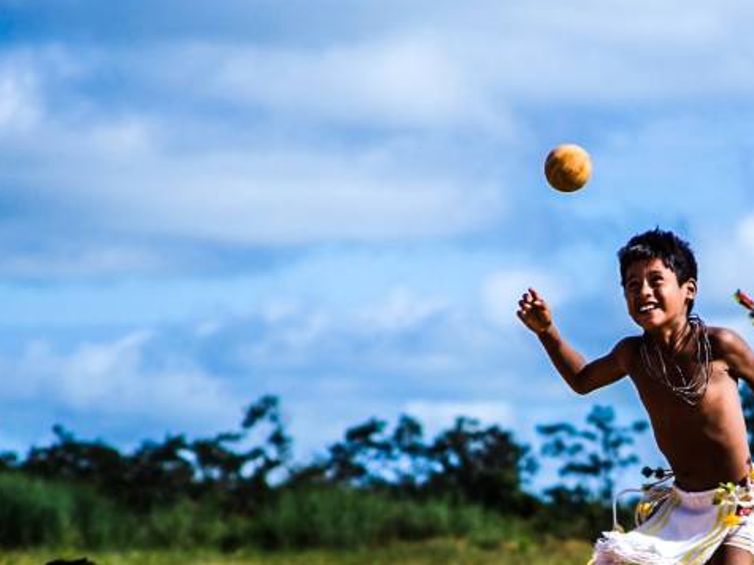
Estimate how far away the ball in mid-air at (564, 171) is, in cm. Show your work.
Edge pixels: (567, 143), (567, 193)
Real span ≈ 20.8 cm
Span in the image = 193 − 143 = 50 px
Focal length ≈ 4420 px
Depth = focal length × real span ÷ span in the image = 4420 × 20.8 ÷ 50 = 1838.7 cm
